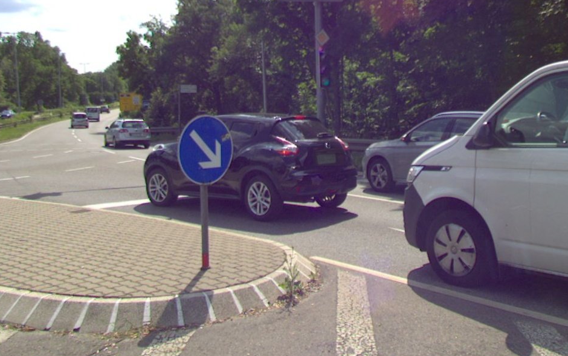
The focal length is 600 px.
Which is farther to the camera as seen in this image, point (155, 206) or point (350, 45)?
point (350, 45)

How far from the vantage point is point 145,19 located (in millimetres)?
40836

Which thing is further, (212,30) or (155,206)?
(212,30)

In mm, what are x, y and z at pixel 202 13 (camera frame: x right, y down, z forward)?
(-5457, -10609, 39529)

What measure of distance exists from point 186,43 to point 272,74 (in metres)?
10.1

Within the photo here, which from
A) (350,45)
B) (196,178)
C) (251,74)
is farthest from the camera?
(251,74)

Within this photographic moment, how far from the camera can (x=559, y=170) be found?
439 centimetres

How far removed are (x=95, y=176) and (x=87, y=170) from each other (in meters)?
2.21

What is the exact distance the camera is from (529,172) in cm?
458

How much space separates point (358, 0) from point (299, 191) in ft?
48.1

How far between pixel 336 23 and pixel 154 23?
67.3 feet

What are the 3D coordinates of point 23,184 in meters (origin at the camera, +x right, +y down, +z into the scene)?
(-6.41, 0.13, 15.27)

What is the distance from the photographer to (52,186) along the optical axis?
48.3 ft

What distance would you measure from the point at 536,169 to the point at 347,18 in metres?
20.1

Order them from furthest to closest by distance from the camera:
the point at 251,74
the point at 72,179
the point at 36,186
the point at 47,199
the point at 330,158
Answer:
1. the point at 251,74
2. the point at 72,179
3. the point at 36,186
4. the point at 47,199
5. the point at 330,158

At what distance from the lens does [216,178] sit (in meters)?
5.41

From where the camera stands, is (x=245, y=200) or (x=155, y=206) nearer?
(x=245, y=200)

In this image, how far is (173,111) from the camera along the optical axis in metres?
41.3

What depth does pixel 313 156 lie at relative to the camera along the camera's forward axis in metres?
8.71

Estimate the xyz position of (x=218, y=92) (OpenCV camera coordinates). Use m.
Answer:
(-4.51, -5.75, 41.37)

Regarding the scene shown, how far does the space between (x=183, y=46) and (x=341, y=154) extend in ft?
104

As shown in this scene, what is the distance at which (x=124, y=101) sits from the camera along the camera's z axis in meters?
77.1

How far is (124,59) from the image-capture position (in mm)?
56669
